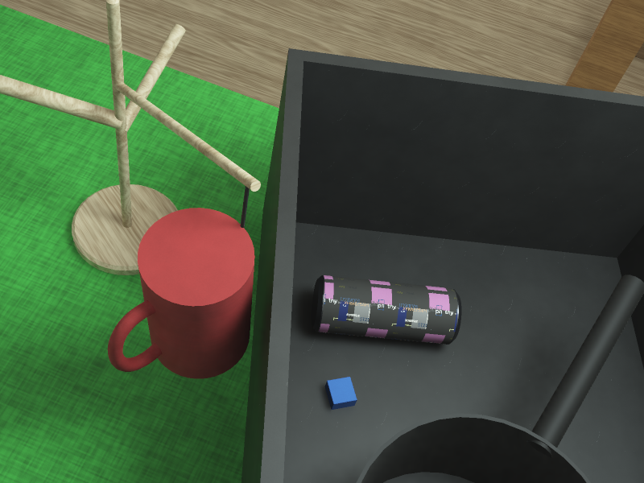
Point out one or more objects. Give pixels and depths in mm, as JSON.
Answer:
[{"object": "can", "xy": [385, 310], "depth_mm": 726}, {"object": "block", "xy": [340, 393], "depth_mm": 711}]

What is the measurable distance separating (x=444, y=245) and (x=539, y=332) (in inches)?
5.14

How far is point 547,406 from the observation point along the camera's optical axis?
0.622 m

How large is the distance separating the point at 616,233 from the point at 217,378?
0.437 m

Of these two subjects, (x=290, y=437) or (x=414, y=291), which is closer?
(x=290, y=437)

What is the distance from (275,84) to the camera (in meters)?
1.996

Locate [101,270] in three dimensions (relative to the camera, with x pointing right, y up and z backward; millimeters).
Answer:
(-210, -28, -763)

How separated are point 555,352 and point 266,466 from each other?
0.425 m

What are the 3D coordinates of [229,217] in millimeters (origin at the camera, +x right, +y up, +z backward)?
(-63, 16, -545)

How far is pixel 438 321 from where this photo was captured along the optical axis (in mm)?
732

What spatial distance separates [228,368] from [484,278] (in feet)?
1.086

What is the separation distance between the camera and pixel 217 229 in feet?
1.766

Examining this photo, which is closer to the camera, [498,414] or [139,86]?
[139,86]

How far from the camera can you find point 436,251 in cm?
83.6

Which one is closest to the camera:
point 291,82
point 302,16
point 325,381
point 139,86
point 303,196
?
point 291,82

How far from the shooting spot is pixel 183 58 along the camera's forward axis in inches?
78.65

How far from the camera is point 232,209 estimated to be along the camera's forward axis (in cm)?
83.0

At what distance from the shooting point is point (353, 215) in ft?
2.684
